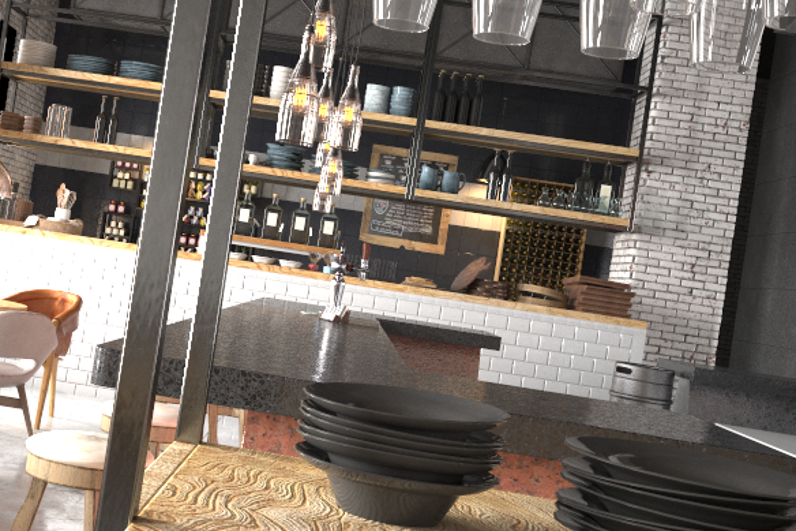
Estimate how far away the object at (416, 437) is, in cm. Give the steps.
Opposite edges: (300, 414), (500, 448)
Actual span ~ 25.3 cm
Apparent span = sqrt((500 - 300)**2 + (448 - 414)**2) = 203 px
Focal length ~ 1210 px
Depth = focal length * actual span / apparent span = 1210 * 25.3 / 203 = 150.8 cm
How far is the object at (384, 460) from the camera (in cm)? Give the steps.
Opposite edges: (300, 444), (491, 471)
Actual span ~ 24.1 cm
Apparent span = sqrt((491 - 300)**2 + (471 - 444)**2) = 193 px
Depth = focal length * actual span / apparent span = 1210 * 24.1 / 193 = 151.1 cm
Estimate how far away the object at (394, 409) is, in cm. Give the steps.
Opposite edges: (306, 394), (506, 420)
Actual span ~ 25.3 cm
Apparent span = sqrt((506 - 306)**2 + (420 - 394)**2) = 202 px
Depth = focal length * actual span / apparent span = 1210 * 25.3 / 202 = 151.5 cm
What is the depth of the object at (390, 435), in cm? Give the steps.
Opposite edges: (302, 417), (500, 450)
Actual span ~ 25.1 cm
Apparent span = sqrt((500 - 302)**2 + (450 - 417)**2) = 201 px
Depth = focal length * actual span / apparent span = 1210 * 25.1 / 201 = 151.1 cm
